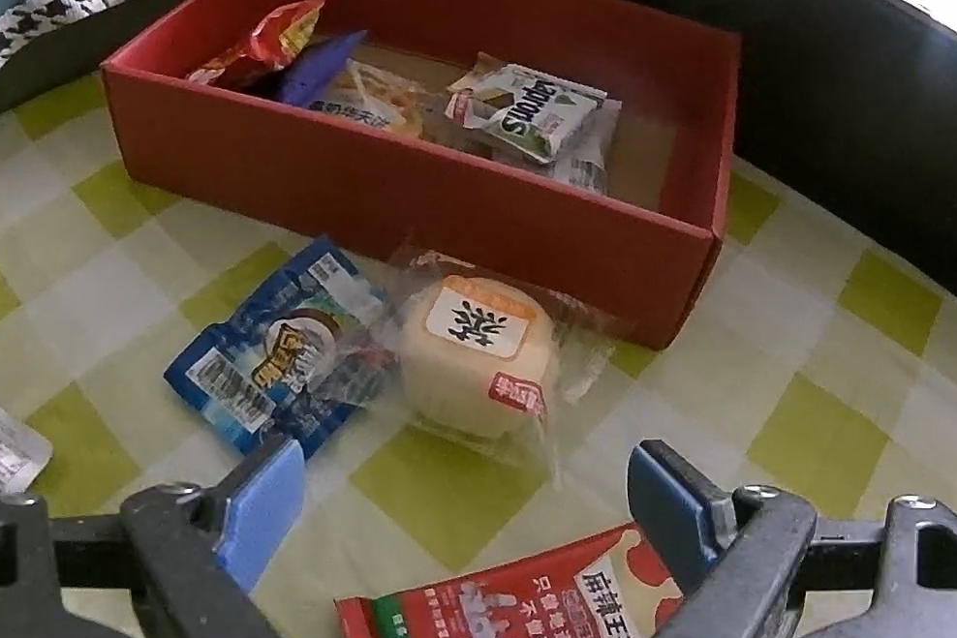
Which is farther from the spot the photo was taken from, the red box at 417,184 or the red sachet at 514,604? The red box
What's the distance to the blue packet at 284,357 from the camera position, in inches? 10.6 in
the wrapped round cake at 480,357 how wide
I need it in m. 0.055 m
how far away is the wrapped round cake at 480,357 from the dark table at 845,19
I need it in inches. 10.1 in
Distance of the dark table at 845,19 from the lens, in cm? 31.2 cm
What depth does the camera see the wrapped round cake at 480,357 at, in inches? 9.6 in
